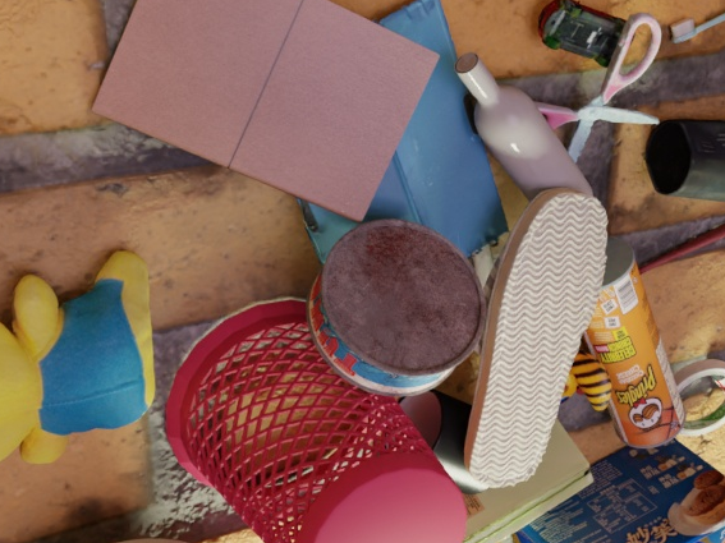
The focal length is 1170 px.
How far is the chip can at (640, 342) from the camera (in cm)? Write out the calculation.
Opposite edges: (607, 242), (672, 440)
Physical size across the line of sight ≈ 20.3 cm
Apparent size = sqrt((672 - 607)^2 + (440 - 242)^2) = 208 px
Distance = focal length * physical size / apparent size = 1170 * 20.3 / 208 = 114.2 cm
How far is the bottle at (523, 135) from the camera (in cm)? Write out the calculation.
Opposite edges: (459, 56), (589, 195)
Physical size across the line of sight ≈ 15.8 cm
Apparent size = sqrt((589 - 459)^2 + (195 - 56)^2) = 190 px
Distance = focal length * physical size / apparent size = 1170 * 15.8 / 190 = 97.3 cm
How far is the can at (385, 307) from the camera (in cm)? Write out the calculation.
Opposite edges: (306, 304), (485, 304)
Physical size across the line of sight ≈ 13.6 cm
Apparent size = 485 - 306 = 179 px
Distance = focal length * physical size / apparent size = 1170 * 13.6 / 179 = 88.9 cm
